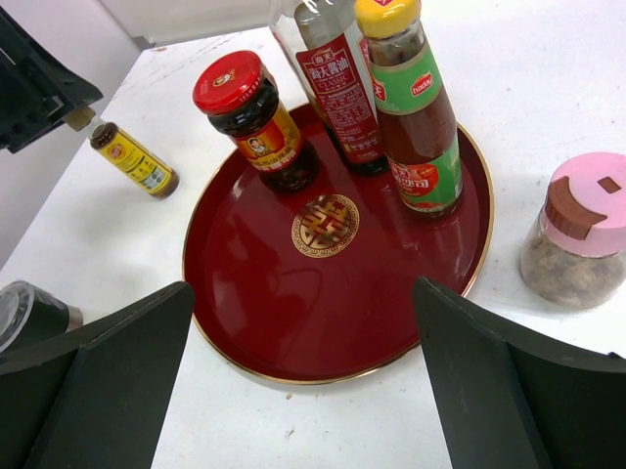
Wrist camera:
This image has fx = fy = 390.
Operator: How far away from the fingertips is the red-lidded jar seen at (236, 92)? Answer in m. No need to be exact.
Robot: Looks like 0.21 m.
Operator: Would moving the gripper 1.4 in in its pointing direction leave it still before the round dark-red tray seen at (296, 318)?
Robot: Yep
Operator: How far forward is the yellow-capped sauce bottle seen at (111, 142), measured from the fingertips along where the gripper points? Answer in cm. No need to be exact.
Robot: 27 cm along the approach axis.
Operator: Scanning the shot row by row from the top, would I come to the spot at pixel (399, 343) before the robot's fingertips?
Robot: Nope.
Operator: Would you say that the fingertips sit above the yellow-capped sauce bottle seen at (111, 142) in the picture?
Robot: Nope.
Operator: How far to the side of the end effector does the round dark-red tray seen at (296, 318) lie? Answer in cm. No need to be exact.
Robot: Something like 1 cm to the left.
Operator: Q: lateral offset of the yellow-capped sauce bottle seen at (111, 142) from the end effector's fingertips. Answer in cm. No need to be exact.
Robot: 22 cm to the left, more or less.
